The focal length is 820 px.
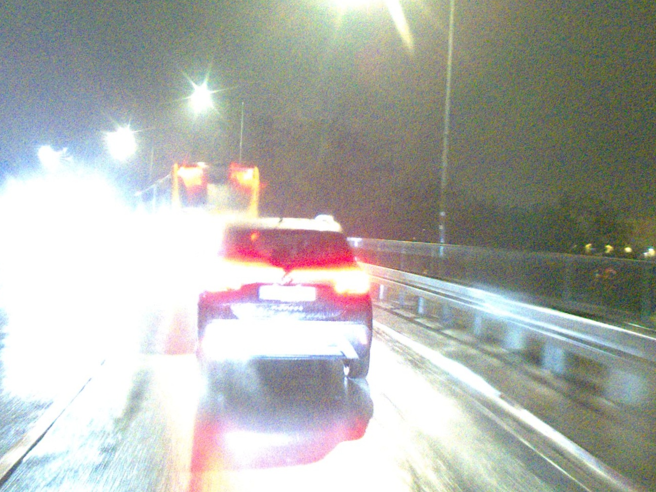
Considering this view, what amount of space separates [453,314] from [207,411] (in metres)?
5.86

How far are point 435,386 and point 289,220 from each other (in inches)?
81.3

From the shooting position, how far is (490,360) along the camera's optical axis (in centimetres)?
886

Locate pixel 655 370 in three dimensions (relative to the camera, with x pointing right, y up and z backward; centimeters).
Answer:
(231, -84, -588)

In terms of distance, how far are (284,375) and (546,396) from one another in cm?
227

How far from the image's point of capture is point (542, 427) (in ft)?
20.6

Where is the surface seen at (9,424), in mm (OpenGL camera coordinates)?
(-2414, -1291, -6152)

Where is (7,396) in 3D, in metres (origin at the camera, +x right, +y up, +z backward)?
(-2.82, -1.27, -7.13)

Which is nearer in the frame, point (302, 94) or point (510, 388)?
point (302, 94)

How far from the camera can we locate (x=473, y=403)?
7065 millimetres

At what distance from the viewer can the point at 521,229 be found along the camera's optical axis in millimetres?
54697

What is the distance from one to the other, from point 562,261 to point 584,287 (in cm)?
95

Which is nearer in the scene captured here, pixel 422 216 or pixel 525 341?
pixel 525 341

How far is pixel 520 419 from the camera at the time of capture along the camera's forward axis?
663cm

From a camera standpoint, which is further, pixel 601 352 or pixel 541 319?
pixel 541 319

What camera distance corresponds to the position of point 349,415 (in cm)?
687

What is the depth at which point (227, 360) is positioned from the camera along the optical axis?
696 centimetres

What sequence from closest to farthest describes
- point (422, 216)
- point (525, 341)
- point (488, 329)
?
point (525, 341)
point (488, 329)
point (422, 216)

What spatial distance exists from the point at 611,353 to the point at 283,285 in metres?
2.67

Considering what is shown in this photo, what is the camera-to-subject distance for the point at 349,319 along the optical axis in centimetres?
705

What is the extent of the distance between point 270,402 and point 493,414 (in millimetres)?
1861

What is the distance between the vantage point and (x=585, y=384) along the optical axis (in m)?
7.55

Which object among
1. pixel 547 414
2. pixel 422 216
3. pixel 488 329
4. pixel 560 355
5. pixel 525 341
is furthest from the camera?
pixel 422 216
